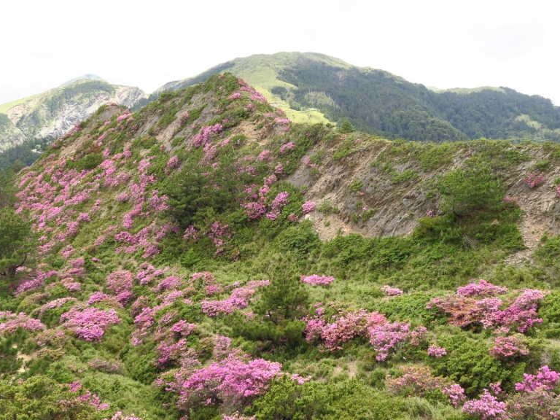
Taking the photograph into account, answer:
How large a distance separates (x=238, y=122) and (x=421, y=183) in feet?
75.7

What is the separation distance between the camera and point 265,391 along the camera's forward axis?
395 inches

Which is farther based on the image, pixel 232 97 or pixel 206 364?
pixel 232 97

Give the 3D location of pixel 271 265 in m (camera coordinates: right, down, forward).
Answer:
(-0.50, 3.72, 21.19)

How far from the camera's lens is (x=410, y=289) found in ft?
50.0

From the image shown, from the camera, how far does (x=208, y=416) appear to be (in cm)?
1078

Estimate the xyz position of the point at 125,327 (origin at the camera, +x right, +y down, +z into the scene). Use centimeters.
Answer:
(-884, 680, 1885)

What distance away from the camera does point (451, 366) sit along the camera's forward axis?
9175 millimetres

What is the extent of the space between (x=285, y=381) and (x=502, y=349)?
21.0ft

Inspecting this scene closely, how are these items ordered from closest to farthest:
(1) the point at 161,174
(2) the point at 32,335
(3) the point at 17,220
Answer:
(2) the point at 32,335 < (3) the point at 17,220 < (1) the point at 161,174

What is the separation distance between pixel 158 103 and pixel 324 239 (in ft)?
130

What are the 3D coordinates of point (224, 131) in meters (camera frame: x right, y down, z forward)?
(-6.13, -8.90, 36.34)

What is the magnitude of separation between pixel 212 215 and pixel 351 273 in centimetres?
1264

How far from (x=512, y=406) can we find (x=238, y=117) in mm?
34978

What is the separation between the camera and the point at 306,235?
21.9 meters

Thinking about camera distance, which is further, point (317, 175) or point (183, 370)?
point (317, 175)

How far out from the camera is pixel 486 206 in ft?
53.3

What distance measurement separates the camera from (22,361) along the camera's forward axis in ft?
37.8

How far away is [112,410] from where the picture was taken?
36.3ft

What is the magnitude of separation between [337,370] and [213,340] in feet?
20.1

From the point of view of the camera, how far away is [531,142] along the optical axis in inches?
699

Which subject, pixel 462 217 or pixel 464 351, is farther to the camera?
pixel 462 217

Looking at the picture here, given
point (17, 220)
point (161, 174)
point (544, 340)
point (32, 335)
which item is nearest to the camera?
point (544, 340)
